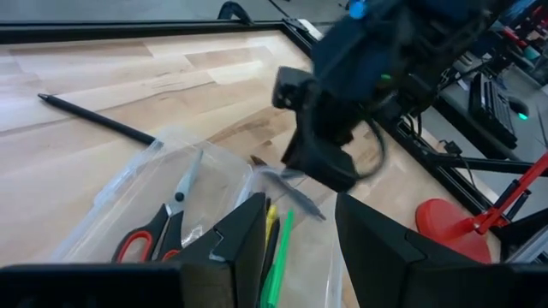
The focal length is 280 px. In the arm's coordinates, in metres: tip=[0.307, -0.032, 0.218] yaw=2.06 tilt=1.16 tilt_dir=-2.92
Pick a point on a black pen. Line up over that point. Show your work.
Black pen: at (143, 138)
Going straight down, the gripper lands: below the picture
Error right in the picture ≈ -0.078 m
Error up in the picture ≈ 0.194 m
Picture right, in the arm's axes = (cos(yaw), sin(yaw)) = (cos(2.06), sin(2.06)) = (-0.470, 0.883)
Picture up, in the arm's axes = (-sin(yaw), cos(yaw)) = (-0.883, -0.470)
Move = error right · picture right + error up · picture up = -0.078 · (-0.470, 0.883) + 0.194 · (-0.883, -0.470) = (-0.135, -0.160) m
Target = tip + move = (0.307, -0.032) + (-0.135, -0.160) = (0.172, -0.192) m
Length of the move = √((-0.135)² + (-0.160)²) = 0.209 m
Already lined up (within 0.02 m)? 0.209 ≥ 0.02, so no
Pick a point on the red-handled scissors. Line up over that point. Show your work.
Red-handled scissors: at (160, 232)
Going straight down, the gripper lands: below the picture
Error right in the picture ≈ -0.025 m
Error up in the picture ≈ 0.074 m
Picture right, in the arm's axes = (cos(yaw), sin(yaw)) = (cos(2.06), sin(2.06)) = (-0.470, 0.883)
Picture up, in the arm's axes = (-sin(yaw), cos(yaw)) = (-0.883, -0.470)
Move = error right · picture right + error up · picture up = -0.025 · (-0.470, 0.883) + 0.074 · (-0.883, -0.470) = (-0.054, -0.057) m
Target = tip + move = (0.307, -0.032) + (-0.054, -0.057) = (0.253, -0.089) m
Length of the move = √((-0.054)² + (-0.057)²) = 0.079 m
Already lined up (within 0.02 m)? 0.079 ≥ 0.02, so no
